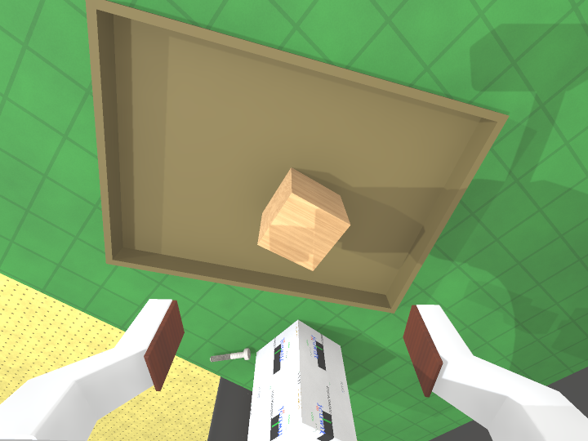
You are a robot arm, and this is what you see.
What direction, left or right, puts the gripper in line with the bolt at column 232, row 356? Left
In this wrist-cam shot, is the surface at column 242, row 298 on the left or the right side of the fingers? Left
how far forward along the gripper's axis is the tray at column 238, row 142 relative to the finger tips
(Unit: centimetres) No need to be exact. About 12 cm
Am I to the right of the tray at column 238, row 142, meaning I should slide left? Yes
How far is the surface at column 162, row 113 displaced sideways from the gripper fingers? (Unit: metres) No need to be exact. Left: 0.09 m
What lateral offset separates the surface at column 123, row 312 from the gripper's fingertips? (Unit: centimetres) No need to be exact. Left: 17 cm
